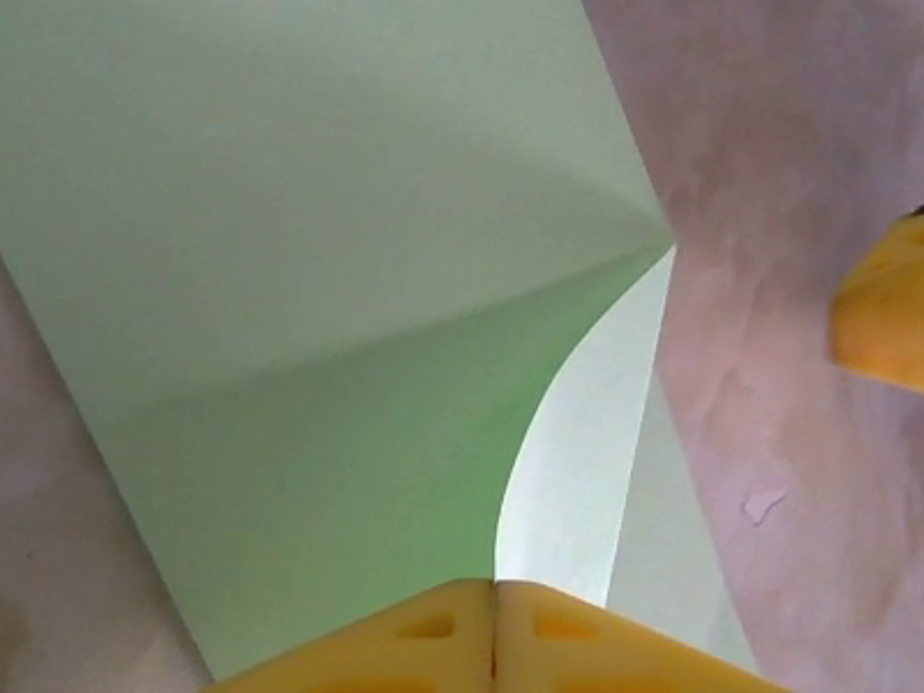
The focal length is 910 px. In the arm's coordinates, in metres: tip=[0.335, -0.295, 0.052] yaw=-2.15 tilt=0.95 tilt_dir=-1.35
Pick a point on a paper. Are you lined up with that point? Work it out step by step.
Paper: at (227, 1)
Spot straight below the gripper: (301, 591)
Offset right in the image ≈ -0.017 m
Offset up in the image ≈ 0.077 m
Image right, in the arm's axes = (cos(yaw), sin(yaw)) = (cos(-2.15), sin(-2.15)) = (-0.547, -0.837)
Image up, in the arm's axes = (-sin(yaw), cos(yaw)) = (0.837, -0.547)
Move = offset right × image right + offset up × image up = -0.017 × (-0.547, -0.837) + 0.077 × (0.837, -0.547) = (0.074, -0.028) m
New position = tip + move = (0.335, -0.295) + (0.074, -0.028) = (0.409, -0.323) m
Length of the move = √(0.074² + (-0.028)²) = 0.079 m
Lined up (within 0.02 m)? 0.079 ≥ 0.02, so no
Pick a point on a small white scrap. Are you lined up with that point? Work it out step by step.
Small white scrap: at (765, 500)
Spot straight below the gripper: (301, 591)
Offset right in the image ≈ 0.114 m
Offset up in the image ≈ 0.009 m
Image right, in the arm's axes = (cos(yaw), sin(yaw)) = (cos(-2.15), sin(-2.15)) = (-0.547, -0.837)
Image up, in the arm's axes = (-sin(yaw), cos(yaw)) = (0.837, -0.547)
Move = offset right × image right + offset up × image up = 0.114 × (-0.547, -0.837) + 0.009 × (0.837, -0.547) = (-0.055, -0.100) m
New position = tip + move = (0.335, -0.295) + (-0.055, -0.100) = (0.280, -0.395) m
Length of the move = √((-0.055)² + (-0.100)²) = 0.114 m
Lined up (within 0.02 m)? 0.114 ≥ 0.02, so no
